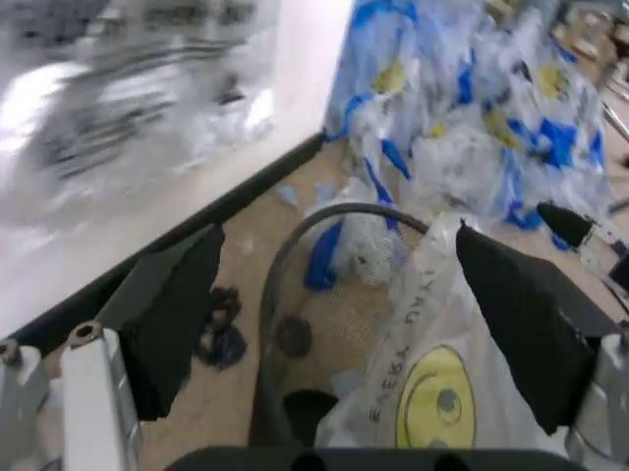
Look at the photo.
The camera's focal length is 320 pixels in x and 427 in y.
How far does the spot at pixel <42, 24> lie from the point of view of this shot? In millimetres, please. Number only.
204
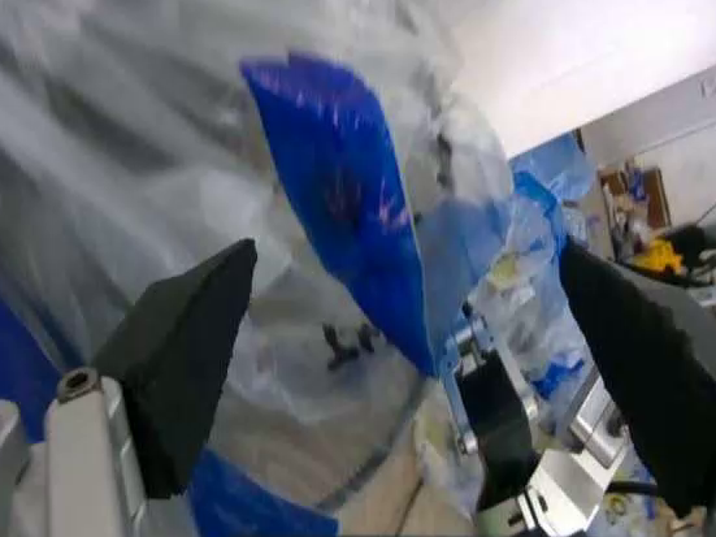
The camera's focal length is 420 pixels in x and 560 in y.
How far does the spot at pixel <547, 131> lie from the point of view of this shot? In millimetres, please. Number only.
683
